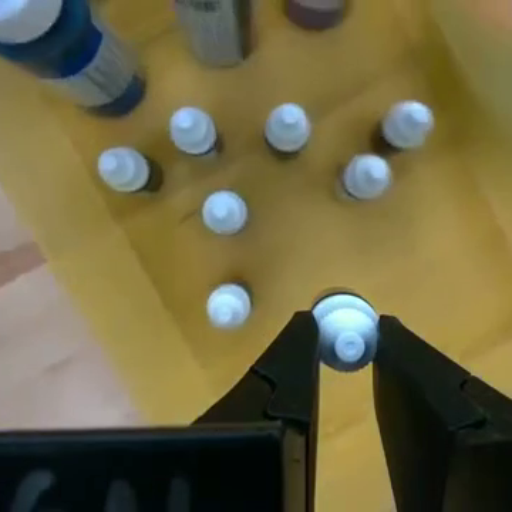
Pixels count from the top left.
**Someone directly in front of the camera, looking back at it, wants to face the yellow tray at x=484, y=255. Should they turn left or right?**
left

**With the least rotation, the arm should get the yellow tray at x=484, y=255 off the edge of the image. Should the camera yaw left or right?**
left

